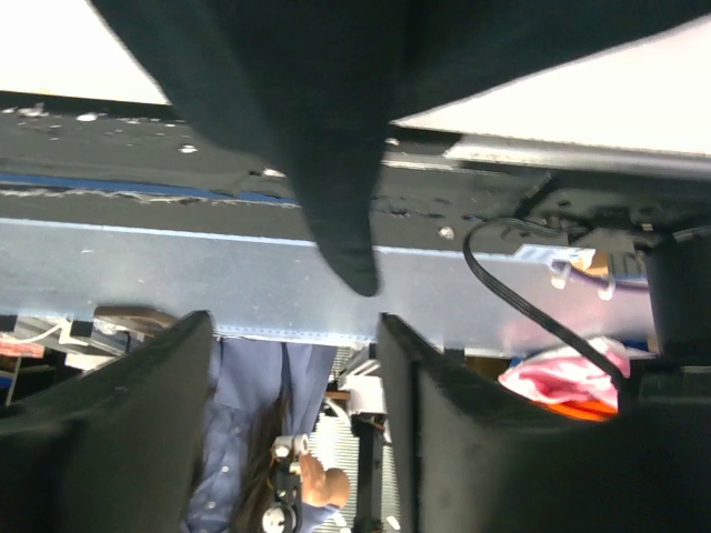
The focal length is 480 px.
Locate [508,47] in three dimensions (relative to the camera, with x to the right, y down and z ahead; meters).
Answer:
(0.047, -0.068, 0.151)

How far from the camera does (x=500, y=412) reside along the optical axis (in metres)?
0.072

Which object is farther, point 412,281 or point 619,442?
point 412,281

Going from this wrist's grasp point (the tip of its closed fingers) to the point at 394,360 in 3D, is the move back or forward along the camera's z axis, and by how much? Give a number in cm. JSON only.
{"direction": "back", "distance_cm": 3.3}

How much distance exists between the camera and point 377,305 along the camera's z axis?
478 millimetres

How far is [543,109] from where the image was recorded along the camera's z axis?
0.602 feet

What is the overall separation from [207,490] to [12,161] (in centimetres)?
60.6

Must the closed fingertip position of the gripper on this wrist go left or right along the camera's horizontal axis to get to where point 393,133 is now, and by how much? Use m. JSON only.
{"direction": "right", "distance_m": 0.035}

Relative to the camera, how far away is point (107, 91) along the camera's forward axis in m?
0.175

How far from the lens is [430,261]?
1.143 ft

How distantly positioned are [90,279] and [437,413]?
1.476 feet

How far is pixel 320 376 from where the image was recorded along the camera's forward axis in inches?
31.37

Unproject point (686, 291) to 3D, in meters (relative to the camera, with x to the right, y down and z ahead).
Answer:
(0.157, 0.012, 0.241)

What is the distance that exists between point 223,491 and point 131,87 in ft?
2.206

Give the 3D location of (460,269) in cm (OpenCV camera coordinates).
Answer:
(7.8, 0.2, 36.7)

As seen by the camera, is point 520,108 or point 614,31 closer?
point 614,31

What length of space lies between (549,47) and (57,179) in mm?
238

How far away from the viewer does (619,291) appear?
393 millimetres

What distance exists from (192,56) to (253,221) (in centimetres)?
14.2

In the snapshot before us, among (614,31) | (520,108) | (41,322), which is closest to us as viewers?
(614,31)

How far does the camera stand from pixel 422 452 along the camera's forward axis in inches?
3.40

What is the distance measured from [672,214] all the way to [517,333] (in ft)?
1.175

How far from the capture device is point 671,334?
24.6 centimetres

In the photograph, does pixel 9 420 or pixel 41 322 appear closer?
pixel 9 420

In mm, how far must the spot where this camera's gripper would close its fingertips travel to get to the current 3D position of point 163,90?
100

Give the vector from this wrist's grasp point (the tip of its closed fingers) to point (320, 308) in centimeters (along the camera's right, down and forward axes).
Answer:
(-1.8, 2.6, 35.0)

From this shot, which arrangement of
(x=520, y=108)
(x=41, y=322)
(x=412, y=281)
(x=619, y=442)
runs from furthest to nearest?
1. (x=41, y=322)
2. (x=412, y=281)
3. (x=520, y=108)
4. (x=619, y=442)
